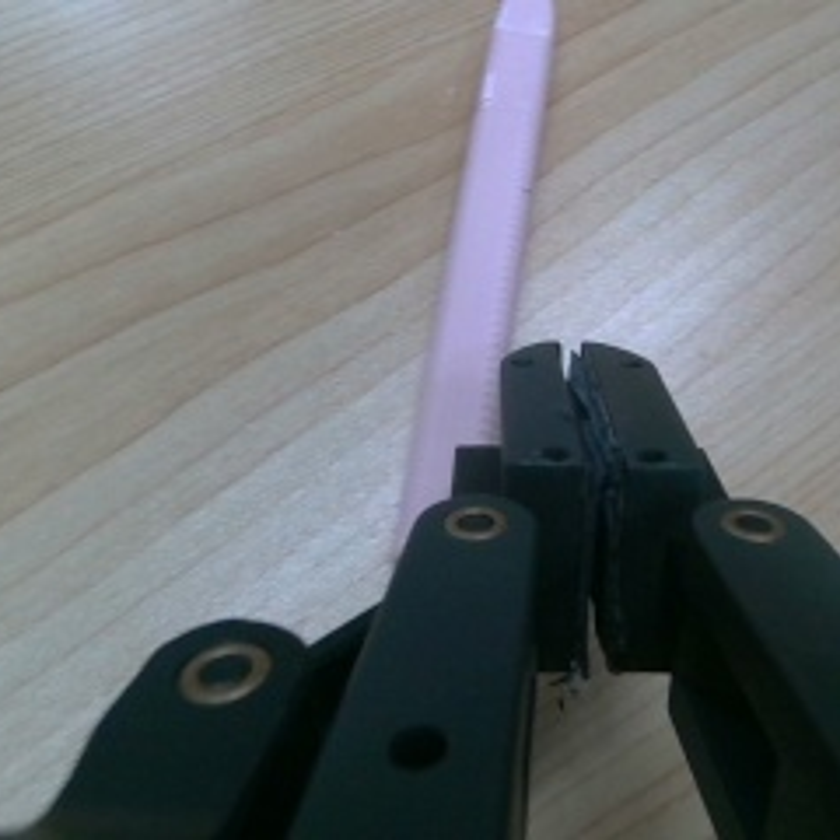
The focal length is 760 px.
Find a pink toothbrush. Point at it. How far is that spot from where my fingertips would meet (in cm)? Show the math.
Where the fingertips would meet: pixel (589, 433), depth ≈ 11.2 cm
Pink toothbrush: pixel (488, 236), depth ≈ 13.3 cm
Ahead = object depth − fingertip depth = 13.3 − 11.2 = 2.1 cm
Right of the fingertips ≈ -1.6 cm
Down from the fingertips ≈ -3.4 cm
Total distance = √(ahead² + right² + down²) = √(2.1² + (-1.6)² + (-3.4)²) = 4.3 cm
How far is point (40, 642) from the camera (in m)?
0.103
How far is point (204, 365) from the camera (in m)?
0.121
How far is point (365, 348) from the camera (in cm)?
12.5
